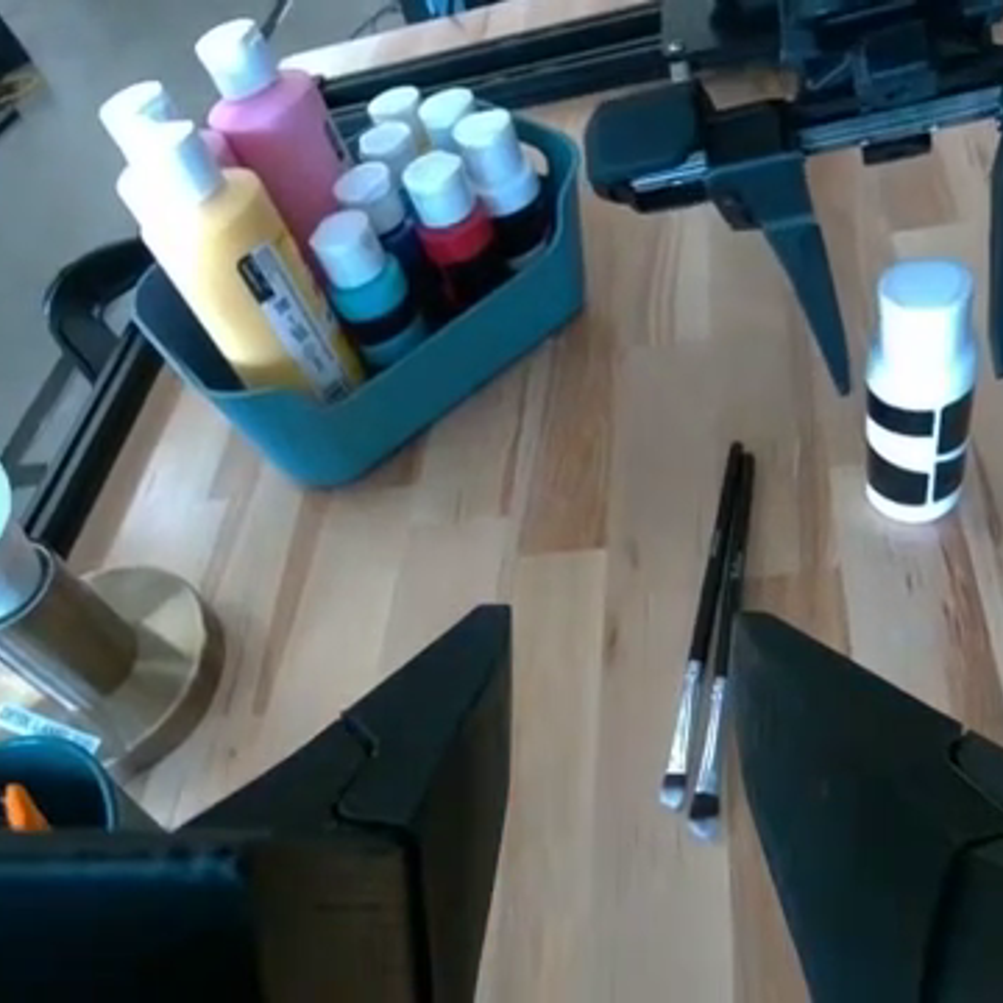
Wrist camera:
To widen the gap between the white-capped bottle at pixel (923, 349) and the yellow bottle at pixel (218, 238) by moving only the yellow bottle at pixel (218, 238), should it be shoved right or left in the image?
left

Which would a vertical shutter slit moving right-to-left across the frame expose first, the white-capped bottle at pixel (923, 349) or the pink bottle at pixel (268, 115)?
the white-capped bottle

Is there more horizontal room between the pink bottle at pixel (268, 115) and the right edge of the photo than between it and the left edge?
yes

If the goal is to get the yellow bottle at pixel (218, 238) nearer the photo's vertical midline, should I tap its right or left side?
left

